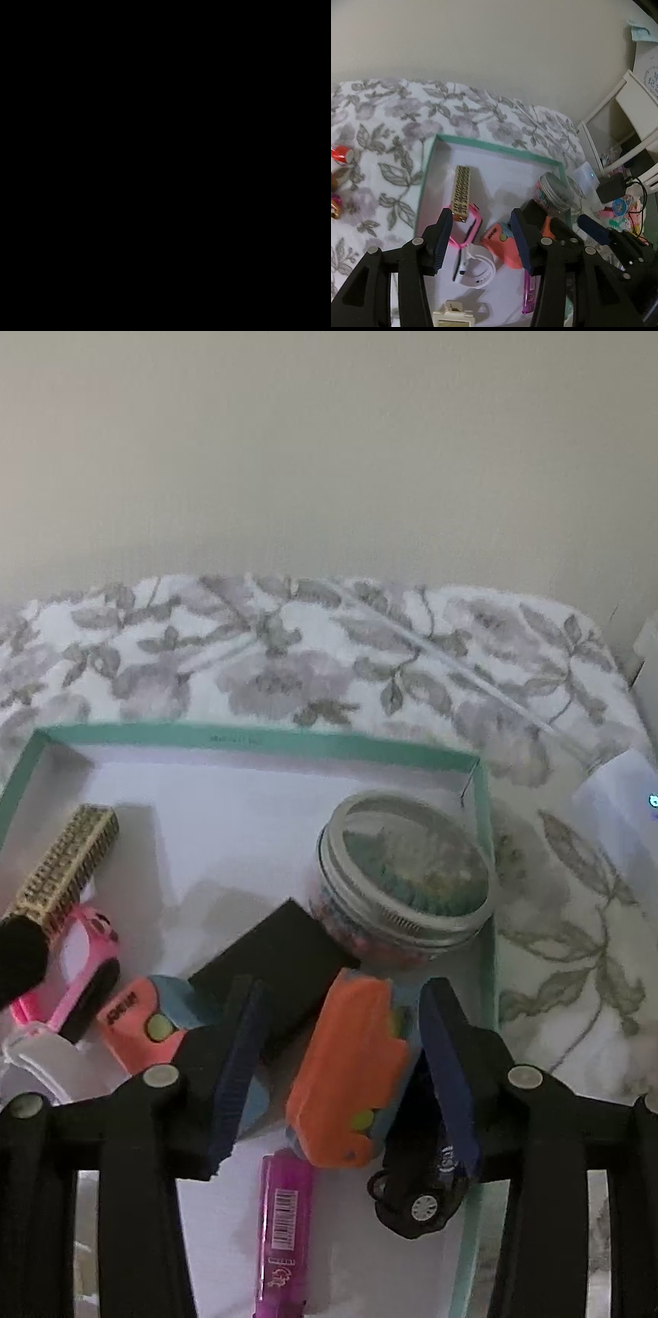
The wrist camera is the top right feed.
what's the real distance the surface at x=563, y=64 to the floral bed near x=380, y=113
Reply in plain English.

About 17.2 in apart.

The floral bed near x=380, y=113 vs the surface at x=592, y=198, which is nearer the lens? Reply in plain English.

The floral bed near x=380, y=113 is in front.

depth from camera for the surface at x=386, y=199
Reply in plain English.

Looks like 6.6 in.

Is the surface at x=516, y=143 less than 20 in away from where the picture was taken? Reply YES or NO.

YES

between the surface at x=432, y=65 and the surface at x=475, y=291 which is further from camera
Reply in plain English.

The surface at x=432, y=65 is the farther one.

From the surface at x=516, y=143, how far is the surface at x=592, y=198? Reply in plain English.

~8.3 in

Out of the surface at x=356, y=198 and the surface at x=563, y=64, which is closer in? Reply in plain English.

That's the surface at x=356, y=198.

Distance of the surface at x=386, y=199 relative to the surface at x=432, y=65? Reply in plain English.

12.2 in or so.

